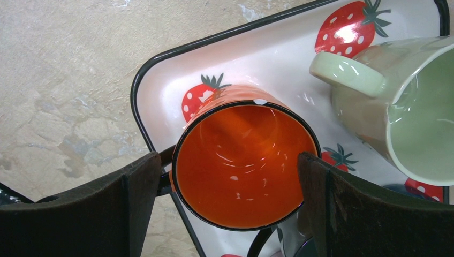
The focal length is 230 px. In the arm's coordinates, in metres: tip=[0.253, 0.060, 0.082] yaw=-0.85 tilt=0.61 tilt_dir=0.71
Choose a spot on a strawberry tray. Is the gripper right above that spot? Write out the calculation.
Strawberry tray: pixel (259, 54)
Going straight down, the gripper lands at: (229, 130)
Offset right in the image ≈ 0.026 m
Offset up in the image ≈ 0.063 m
Image right, in the arm's axes = (cos(yaw), sin(yaw)) = (cos(-0.85), sin(-0.85)) = (0.660, -0.751)
Image up, in the arm's axes = (-sin(yaw), cos(yaw)) = (0.751, 0.660)
Move = offset right × image right + offset up × image up = 0.026 × (0.660, -0.751) + 0.063 × (0.751, 0.660) = (0.064, 0.022) m
Goal = tip + move = (0.253, 0.060) + (0.064, 0.022) = (0.317, 0.082) m
Distance to move = √(0.064² + 0.022²) = 0.068 m
Lined up (within 0.02 m)? 0.068 ≥ 0.02, so no
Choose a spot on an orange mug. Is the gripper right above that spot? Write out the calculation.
Orange mug: pixel (232, 176)
Going straight down, the gripper lands at: (229, 130)
Offset right in the image ≈ 0.004 m
Offset up in the image ≈ -0.034 m
Image right, in the arm's axes = (cos(yaw), sin(yaw)) = (cos(-0.85), sin(-0.85)) = (0.660, -0.751)
Image up, in the arm's axes = (-sin(yaw), cos(yaw)) = (0.751, 0.660)
Move = offset right × image right + offset up × image up = 0.004 × (0.660, -0.751) + (-0.034) × (0.751, 0.660) = (-0.023, -0.025) m
Goal = tip + move = (0.253, 0.060) + (-0.023, -0.025) = (0.230, 0.035) m
Distance to move = √((-0.023)² + (-0.025)²) = 0.034 m
Lined up (within 0.02 m)? 0.034 ≥ 0.02, so no
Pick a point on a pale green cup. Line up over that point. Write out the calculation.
Pale green cup: pixel (393, 91)
Going straight down, the gripper lands at: (229, 130)
Offset right in the image ≈ 0.089 m
Offset up in the image ≈ 0.043 m
Image right, in the arm's axes = (cos(yaw), sin(yaw)) = (cos(-0.85), sin(-0.85)) = (0.660, -0.751)
Image up, in the arm's axes = (-sin(yaw), cos(yaw)) = (0.751, 0.660)
Move = offset right × image right + offset up × image up = 0.089 × (0.660, -0.751) + 0.043 × (0.751, 0.660) = (0.091, -0.038) m
Goal = tip + move = (0.253, 0.060) + (0.091, -0.038) = (0.344, 0.022) m
Distance to move = √(0.091² + (-0.038)²) = 0.099 m
Already lined up (within 0.02 m)? 0.099 ≥ 0.02, so no
